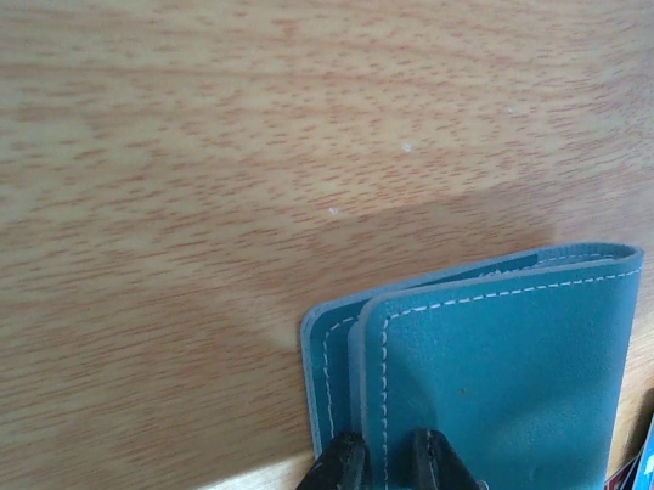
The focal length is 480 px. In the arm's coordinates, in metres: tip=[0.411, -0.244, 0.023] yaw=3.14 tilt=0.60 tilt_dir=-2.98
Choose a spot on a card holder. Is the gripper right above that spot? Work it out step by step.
Card holder: at (499, 353)
Where the gripper would land: (388, 456)
Gap right in the image ~ 0.022 m
Gap up in the image ~ 0.019 m
Image right, in the arm's axes = (cos(yaw), sin(yaw)) = (cos(3.14), sin(3.14)) = (-1.000, 0.002)
Image up, in the arm's axes = (-sin(yaw), cos(yaw)) = (-0.002, -1.000)
Move = gap right * image right + gap up * image up = 0.022 * (-1.000, 0.002) + 0.019 * (-0.002, -1.000) = (-0.022, -0.019) m
Target = tip + move = (0.411, -0.244) + (-0.022, -0.019) = (0.389, -0.263) m
Distance to move = sqrt((-0.022)**2 + (-0.019)**2) = 0.029 m
Lined up (within 0.02 m)? 0.029 >= 0.02, so no
